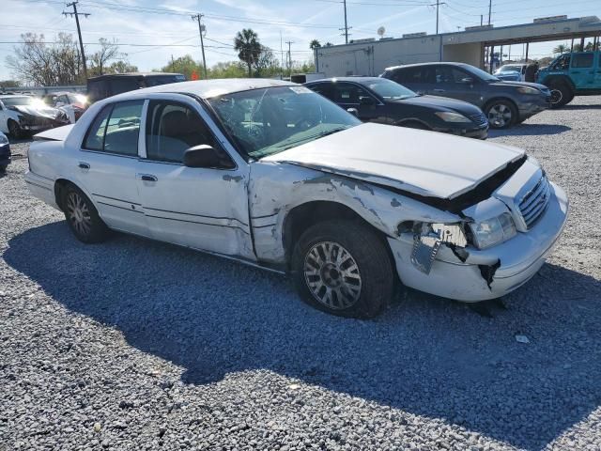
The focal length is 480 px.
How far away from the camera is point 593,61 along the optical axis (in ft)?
56.6

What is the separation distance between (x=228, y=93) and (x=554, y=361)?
310 centimetres

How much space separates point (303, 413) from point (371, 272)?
99 cm

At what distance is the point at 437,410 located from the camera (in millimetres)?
2445

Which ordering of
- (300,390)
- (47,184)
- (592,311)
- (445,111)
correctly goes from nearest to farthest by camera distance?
(300,390) → (592,311) → (47,184) → (445,111)

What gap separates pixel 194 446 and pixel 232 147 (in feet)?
6.94

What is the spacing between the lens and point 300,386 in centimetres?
272

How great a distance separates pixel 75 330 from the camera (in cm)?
354

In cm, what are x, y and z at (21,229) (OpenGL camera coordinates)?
(-359, -5, -614)

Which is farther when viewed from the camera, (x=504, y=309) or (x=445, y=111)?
(x=445, y=111)

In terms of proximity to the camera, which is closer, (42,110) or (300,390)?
(300,390)

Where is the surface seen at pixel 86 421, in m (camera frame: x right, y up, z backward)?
(-1.15, -1.06, -2.58)

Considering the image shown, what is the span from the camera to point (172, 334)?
11.1 ft

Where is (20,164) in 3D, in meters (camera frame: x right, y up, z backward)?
(-6.56, 1.42, -11.20)

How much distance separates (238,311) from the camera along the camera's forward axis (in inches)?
143

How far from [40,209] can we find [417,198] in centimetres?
620

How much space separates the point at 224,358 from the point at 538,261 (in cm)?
209

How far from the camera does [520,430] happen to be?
226 centimetres

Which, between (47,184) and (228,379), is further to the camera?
(47,184)

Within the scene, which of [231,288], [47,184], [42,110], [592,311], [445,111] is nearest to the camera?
[592,311]

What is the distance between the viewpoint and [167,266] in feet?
15.1

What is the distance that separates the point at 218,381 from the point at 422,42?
32.8 m

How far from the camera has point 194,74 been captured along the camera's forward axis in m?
11.1
